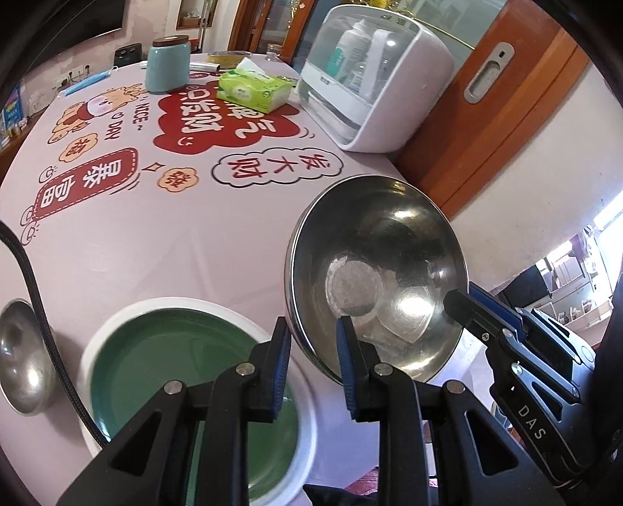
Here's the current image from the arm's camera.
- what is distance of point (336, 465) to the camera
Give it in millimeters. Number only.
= 173
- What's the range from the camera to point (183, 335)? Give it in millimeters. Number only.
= 157
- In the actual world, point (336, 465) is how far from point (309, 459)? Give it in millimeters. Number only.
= 42
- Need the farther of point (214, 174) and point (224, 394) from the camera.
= point (214, 174)
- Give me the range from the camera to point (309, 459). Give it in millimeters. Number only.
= 158
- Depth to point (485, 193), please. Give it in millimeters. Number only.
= 322
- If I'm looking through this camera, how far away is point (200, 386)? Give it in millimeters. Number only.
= 74
